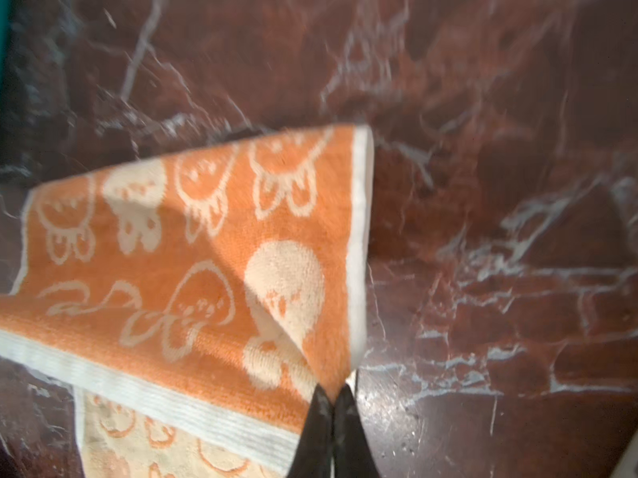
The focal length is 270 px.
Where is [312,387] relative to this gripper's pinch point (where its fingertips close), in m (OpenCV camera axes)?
(-0.005, -0.003, -0.002)

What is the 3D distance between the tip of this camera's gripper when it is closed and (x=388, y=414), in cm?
9.4

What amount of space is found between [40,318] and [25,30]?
0.841 ft

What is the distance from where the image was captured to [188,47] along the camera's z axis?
7.52 inches

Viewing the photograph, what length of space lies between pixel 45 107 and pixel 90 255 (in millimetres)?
157

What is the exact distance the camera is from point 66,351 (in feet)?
0.455

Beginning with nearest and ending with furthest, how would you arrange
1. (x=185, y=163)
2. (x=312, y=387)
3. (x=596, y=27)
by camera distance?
1. (x=312, y=387)
2. (x=596, y=27)
3. (x=185, y=163)

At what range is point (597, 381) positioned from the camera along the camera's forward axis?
125 mm

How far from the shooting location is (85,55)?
226mm

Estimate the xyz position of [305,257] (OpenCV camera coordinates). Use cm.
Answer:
(-0.6, 0.8, 11.4)

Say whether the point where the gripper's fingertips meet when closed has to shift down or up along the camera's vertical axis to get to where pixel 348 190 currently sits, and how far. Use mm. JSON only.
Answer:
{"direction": "up", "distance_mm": 71}

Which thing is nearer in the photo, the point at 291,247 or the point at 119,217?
the point at 291,247

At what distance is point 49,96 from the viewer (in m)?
0.245

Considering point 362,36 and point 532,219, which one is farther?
point 362,36

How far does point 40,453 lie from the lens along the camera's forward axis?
0.302 meters

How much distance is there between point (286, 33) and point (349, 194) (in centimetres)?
11.6

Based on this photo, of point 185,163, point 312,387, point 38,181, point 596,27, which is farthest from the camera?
point 38,181

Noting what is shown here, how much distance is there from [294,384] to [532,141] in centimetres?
14.9

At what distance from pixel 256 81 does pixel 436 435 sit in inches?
9.09

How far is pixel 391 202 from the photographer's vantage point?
0.499 feet

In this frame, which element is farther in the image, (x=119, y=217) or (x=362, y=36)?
(x=119, y=217)

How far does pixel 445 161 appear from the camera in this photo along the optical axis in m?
0.141

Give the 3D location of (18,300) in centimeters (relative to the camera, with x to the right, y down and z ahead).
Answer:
(-18.1, 3.4, 17.0)

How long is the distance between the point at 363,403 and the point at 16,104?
387 mm

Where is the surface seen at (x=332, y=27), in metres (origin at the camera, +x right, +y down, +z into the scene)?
(0.008, -0.114, 0.156)

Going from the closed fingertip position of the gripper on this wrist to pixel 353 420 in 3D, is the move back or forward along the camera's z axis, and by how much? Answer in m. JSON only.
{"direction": "back", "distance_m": 0.020}

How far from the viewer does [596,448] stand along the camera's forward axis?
127 millimetres
